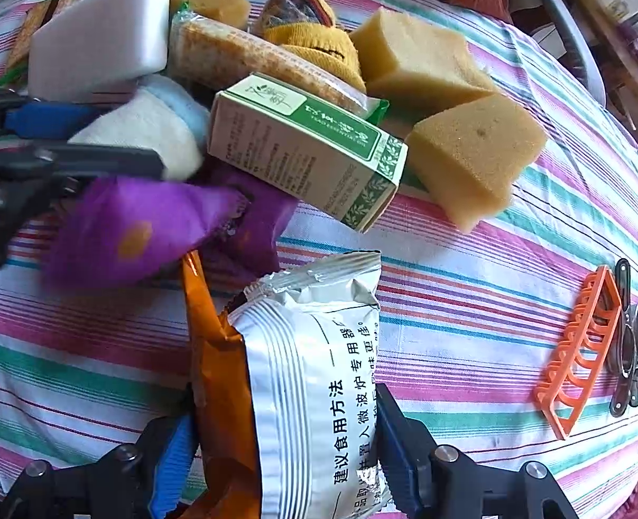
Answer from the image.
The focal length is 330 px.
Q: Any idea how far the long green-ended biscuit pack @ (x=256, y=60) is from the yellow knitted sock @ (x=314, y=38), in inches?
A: approximately 1.6 inches
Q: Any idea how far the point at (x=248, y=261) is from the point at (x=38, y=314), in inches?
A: approximately 4.9 inches
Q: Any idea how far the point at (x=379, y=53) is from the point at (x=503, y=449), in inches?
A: approximately 10.9 inches
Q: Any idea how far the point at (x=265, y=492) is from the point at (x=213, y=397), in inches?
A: approximately 1.2 inches
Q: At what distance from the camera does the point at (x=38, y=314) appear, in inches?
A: approximately 5.0 inches
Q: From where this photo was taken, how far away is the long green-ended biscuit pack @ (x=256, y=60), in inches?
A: approximately 5.1 inches
